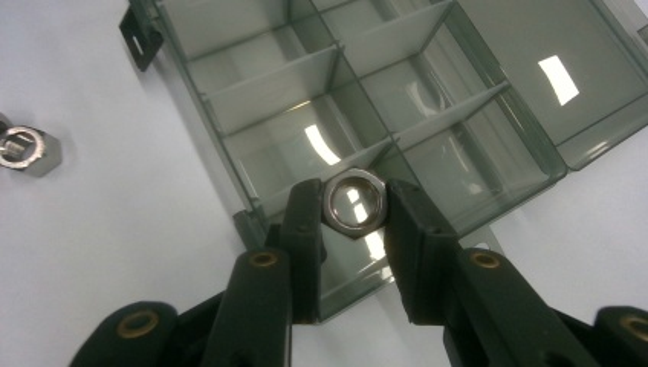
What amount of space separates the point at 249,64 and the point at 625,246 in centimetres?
23.5

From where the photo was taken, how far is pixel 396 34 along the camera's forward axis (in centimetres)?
16.1

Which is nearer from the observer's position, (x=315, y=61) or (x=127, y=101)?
(x=315, y=61)

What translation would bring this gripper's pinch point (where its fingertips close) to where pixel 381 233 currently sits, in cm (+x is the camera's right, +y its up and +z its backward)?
(2.1, -1.9, -5.8)

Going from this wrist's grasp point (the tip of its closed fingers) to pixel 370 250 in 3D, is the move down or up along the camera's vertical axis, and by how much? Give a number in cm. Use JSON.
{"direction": "down", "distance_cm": 2.7}

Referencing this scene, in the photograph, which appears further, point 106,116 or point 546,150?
point 106,116

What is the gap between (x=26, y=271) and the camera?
15.1 cm

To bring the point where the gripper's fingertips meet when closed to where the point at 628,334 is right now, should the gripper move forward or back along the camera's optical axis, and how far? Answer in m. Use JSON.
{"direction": "back", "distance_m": 0.061}

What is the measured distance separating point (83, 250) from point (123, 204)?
0.027 metres

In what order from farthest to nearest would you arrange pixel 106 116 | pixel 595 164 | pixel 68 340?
1. pixel 595 164
2. pixel 106 116
3. pixel 68 340

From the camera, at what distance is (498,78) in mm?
156

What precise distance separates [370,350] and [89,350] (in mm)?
135

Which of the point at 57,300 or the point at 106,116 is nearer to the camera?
the point at 57,300

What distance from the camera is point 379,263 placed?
0.552 ft

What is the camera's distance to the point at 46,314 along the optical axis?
14.7cm

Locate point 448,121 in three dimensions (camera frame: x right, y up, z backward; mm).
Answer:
(62, 31, -165)

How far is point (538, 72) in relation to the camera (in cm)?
20.5

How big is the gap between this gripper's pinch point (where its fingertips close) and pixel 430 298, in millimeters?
46

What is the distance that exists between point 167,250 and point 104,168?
0.052 meters

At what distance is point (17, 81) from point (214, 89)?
0.098 m

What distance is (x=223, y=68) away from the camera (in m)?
0.181

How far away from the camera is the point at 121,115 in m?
0.170

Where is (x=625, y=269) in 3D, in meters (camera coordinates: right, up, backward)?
(0.168, -0.048, -0.184)

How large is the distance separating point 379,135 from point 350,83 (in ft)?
0.090

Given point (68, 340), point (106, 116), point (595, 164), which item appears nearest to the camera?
point (68, 340)

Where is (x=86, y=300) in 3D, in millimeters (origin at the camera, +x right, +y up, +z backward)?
(-108, -53, -150)

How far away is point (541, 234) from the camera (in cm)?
18.3
